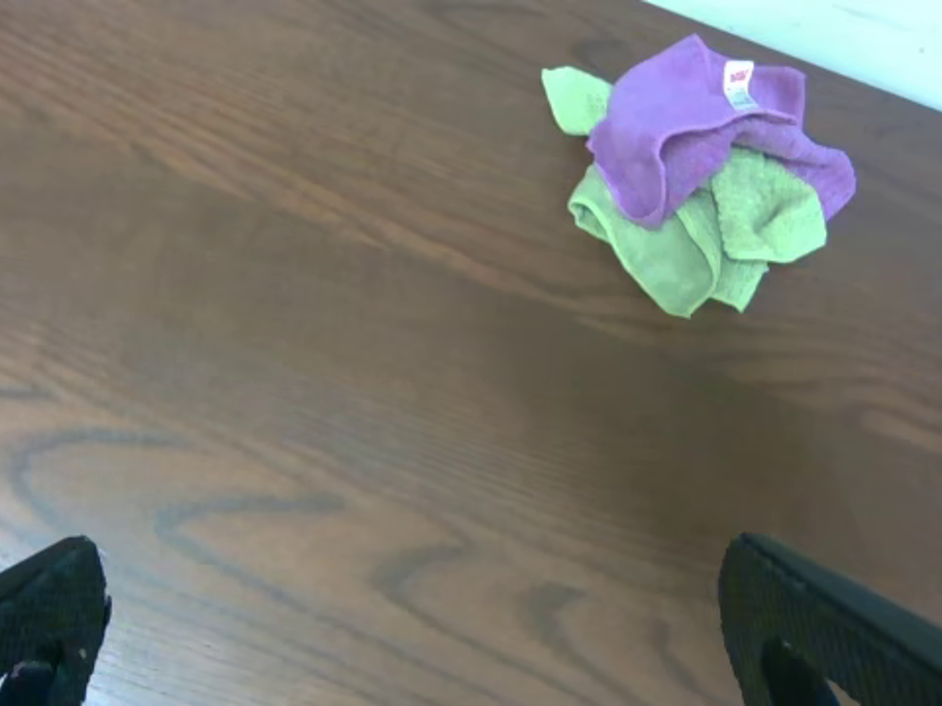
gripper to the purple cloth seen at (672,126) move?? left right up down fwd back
Right: 18.1 centimeters, up: 3.1 centimeters and forward: 38.5 centimeters
